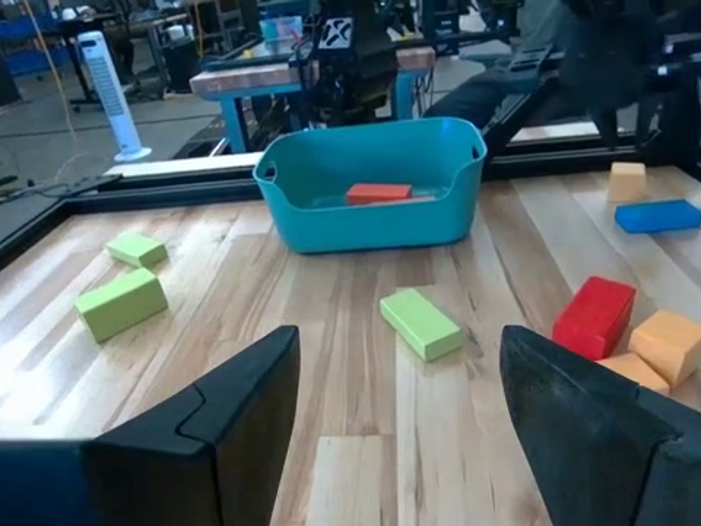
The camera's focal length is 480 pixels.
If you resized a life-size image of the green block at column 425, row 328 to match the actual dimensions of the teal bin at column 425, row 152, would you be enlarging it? yes
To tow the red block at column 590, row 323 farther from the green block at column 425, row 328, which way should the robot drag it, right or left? right
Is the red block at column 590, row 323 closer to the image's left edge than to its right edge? no
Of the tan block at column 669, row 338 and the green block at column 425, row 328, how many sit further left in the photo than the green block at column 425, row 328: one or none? none
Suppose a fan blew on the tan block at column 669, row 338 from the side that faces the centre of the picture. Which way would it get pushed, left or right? right
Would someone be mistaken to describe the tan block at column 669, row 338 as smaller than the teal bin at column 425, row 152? no
